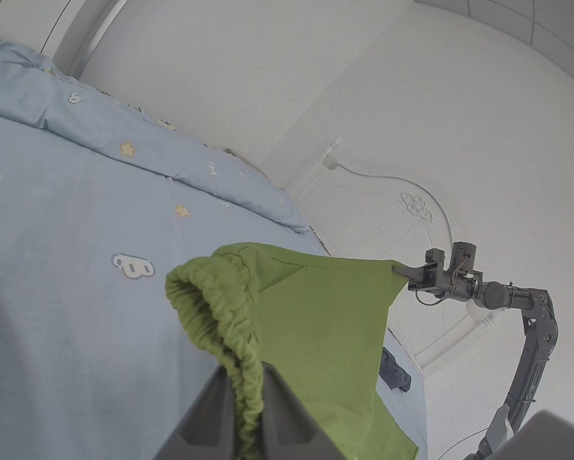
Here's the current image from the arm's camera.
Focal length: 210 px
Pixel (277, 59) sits 1370 mm from the camera.
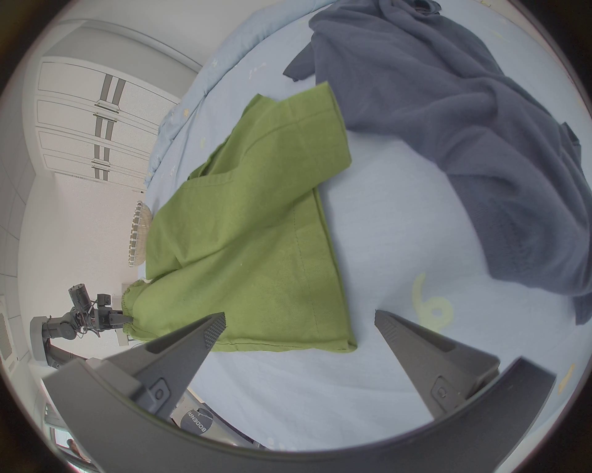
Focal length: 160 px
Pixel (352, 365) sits 90 mm from the camera.
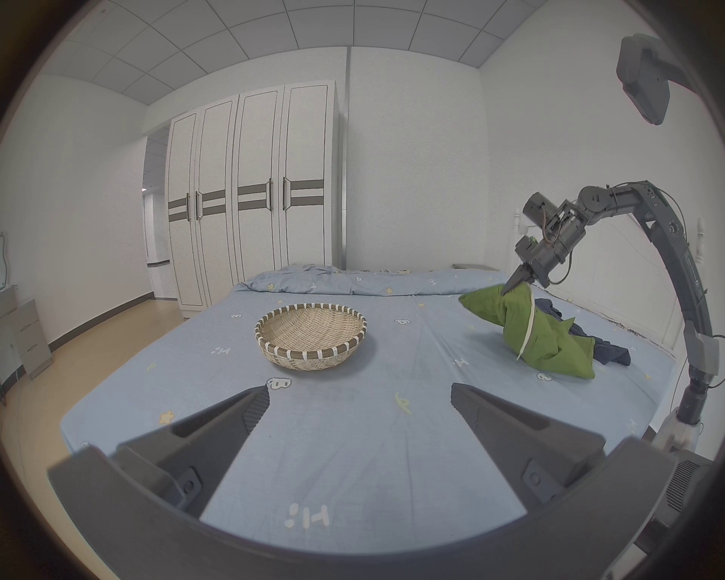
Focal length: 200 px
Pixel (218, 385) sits 327 mm from the camera.
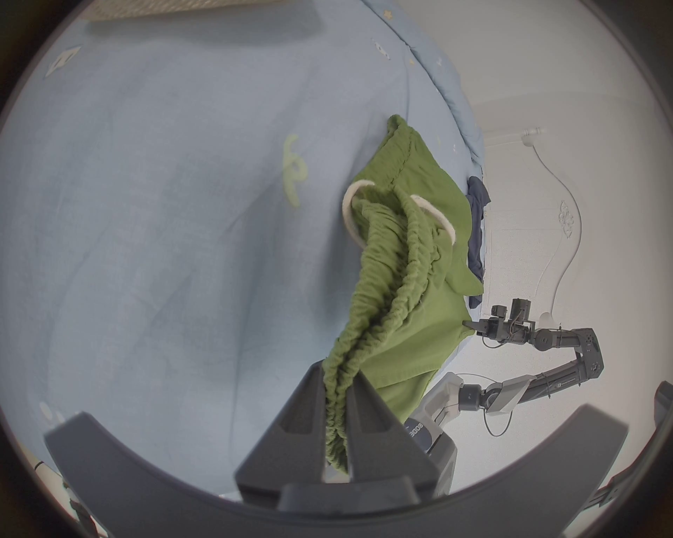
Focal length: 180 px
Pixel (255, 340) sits 102 mm from the camera.
